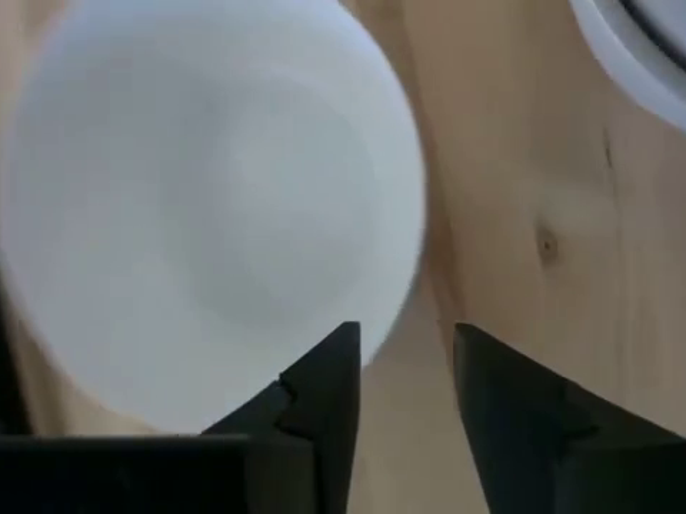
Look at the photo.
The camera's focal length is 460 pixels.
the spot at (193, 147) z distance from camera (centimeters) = 23.4
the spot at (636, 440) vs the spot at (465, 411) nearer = spot at (636, 440)
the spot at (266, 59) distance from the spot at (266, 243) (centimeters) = 8.6
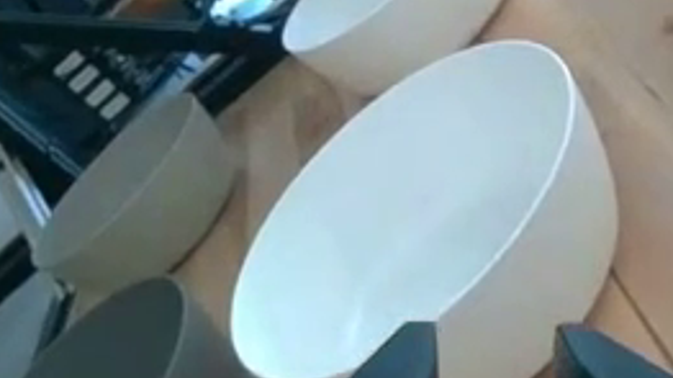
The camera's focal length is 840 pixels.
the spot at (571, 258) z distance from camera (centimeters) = 25.9
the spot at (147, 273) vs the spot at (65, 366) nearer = spot at (65, 366)
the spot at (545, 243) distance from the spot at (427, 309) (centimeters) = 10.2
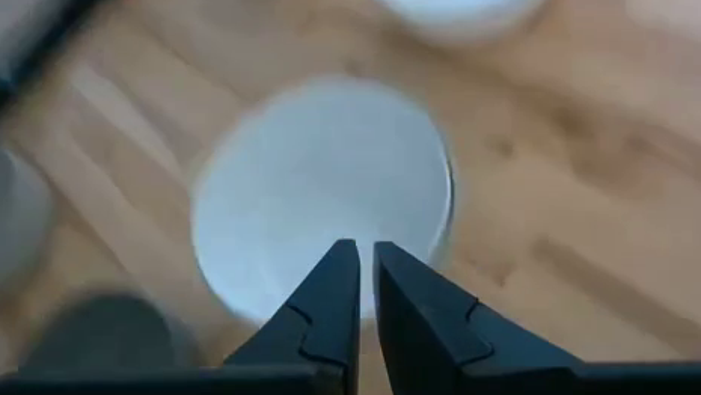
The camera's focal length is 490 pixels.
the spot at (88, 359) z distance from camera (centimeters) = 38.9
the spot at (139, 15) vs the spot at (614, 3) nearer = spot at (614, 3)
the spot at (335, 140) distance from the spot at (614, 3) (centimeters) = 23.9
